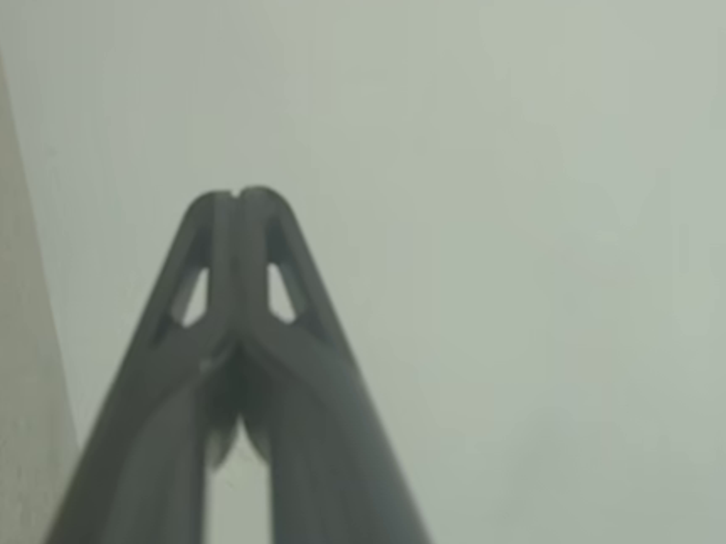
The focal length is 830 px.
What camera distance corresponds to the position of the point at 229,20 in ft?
1.994

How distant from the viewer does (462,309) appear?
2.397 feet

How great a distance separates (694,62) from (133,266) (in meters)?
0.490

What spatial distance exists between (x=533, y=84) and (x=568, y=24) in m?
0.051

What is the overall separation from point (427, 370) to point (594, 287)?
161 millimetres

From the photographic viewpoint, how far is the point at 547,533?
2.915ft

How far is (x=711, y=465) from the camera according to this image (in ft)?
2.778

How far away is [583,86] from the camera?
62.0 cm

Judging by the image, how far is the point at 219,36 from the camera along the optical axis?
617 millimetres

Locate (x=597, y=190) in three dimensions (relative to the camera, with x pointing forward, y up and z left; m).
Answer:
(0.671, 0.066, -0.183)

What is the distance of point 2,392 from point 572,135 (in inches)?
17.66

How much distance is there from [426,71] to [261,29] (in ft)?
0.424

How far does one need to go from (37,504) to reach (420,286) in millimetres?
368

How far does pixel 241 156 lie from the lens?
68.4 centimetres

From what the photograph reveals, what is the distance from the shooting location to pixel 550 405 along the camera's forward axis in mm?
795

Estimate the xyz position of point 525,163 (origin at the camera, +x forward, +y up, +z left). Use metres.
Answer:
(0.654, 0.085, -0.124)

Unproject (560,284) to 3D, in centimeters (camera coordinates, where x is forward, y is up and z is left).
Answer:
(72.1, -0.9, -16.3)

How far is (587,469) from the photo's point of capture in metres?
0.841
